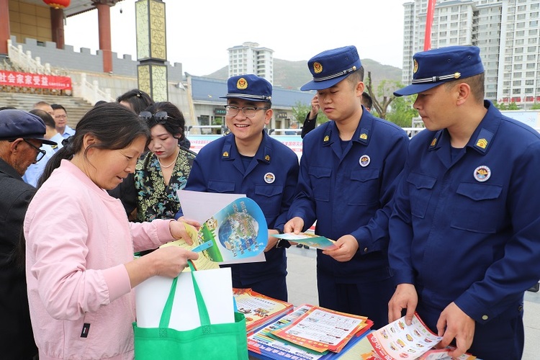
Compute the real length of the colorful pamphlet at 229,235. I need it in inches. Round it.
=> 12 in
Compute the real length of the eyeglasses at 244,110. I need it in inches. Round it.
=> 6 in
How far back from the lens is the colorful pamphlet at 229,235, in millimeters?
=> 1548 mm
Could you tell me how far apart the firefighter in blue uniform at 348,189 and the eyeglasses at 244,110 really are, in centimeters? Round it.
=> 48 cm
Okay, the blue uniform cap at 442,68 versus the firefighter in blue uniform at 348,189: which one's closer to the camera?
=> the blue uniform cap
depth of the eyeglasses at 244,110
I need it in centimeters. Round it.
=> 203 cm
